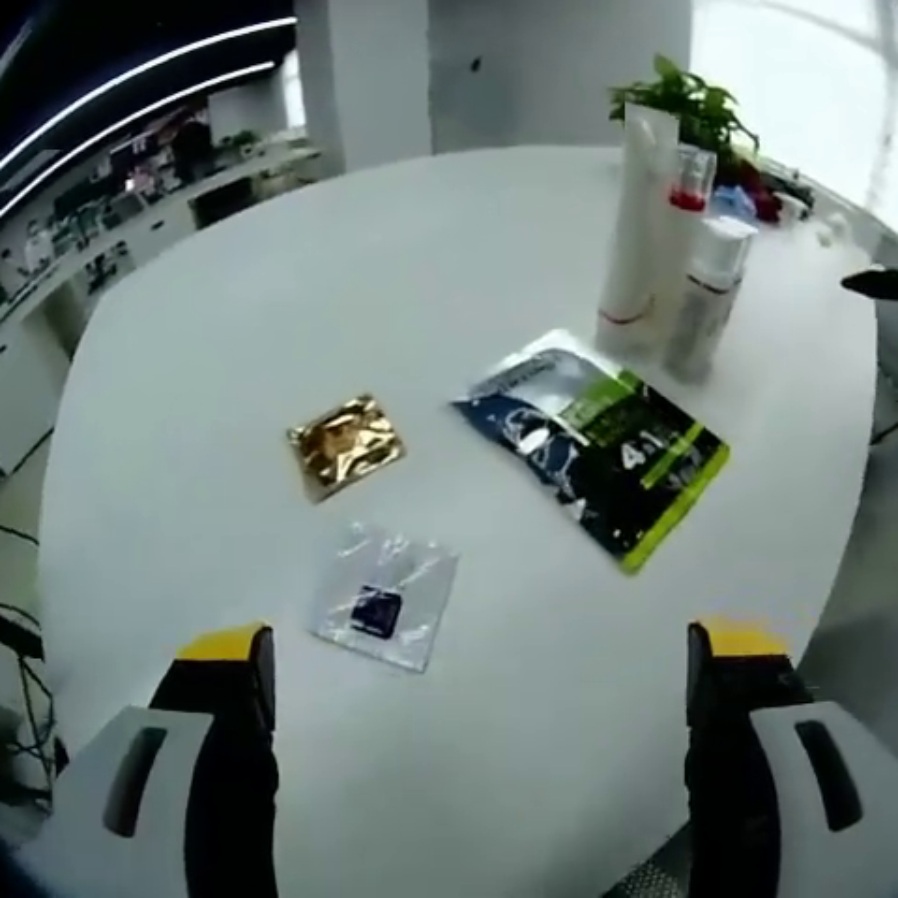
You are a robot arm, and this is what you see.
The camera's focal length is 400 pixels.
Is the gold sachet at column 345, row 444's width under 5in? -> yes
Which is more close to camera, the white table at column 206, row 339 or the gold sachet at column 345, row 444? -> gold sachet
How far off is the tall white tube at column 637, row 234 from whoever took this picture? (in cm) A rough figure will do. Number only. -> 20
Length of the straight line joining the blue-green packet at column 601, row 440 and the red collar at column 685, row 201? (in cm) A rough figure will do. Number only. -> 18
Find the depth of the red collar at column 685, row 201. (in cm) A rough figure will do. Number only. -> 20
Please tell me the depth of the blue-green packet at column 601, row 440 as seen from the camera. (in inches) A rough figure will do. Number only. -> 9
